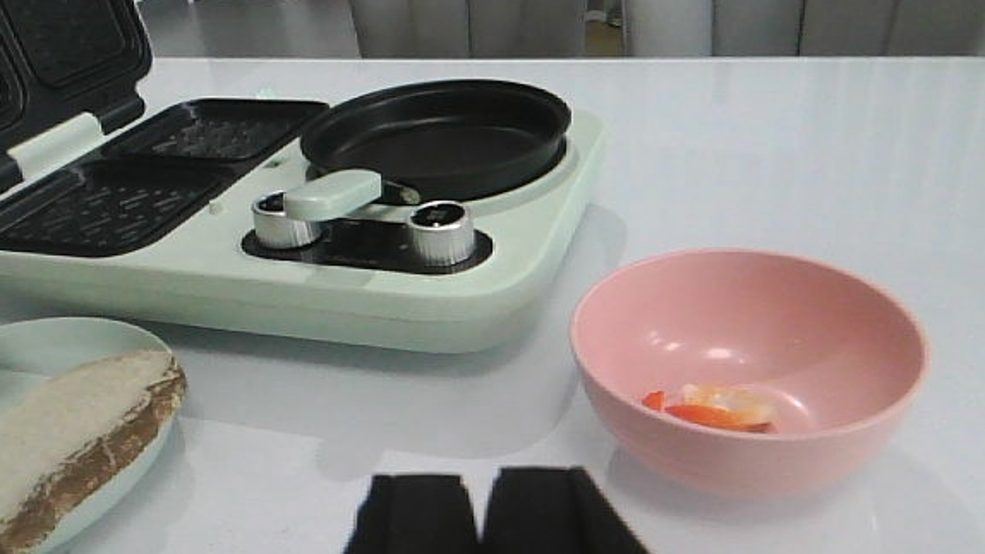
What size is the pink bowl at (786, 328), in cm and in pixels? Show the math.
Physical span ≈ 12.1 cm
Opposite edges: (582, 373), (924, 373)
Apparent span = 924 − 582 = 342 px
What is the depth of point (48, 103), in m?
0.576
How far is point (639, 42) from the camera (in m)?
1.194
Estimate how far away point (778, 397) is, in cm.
37.1
